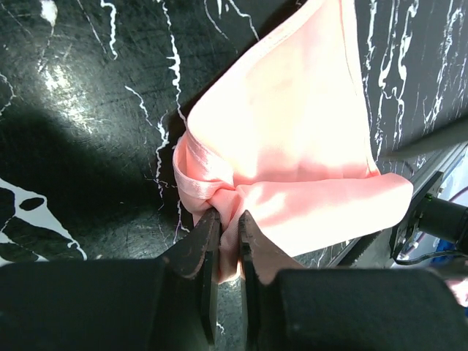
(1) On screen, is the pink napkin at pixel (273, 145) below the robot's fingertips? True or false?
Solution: False.
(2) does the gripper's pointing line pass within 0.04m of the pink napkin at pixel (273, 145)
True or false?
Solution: True
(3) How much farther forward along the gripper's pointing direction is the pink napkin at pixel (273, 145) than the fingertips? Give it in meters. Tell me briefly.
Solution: Roughly 0.053m.
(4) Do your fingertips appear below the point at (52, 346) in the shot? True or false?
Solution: False.
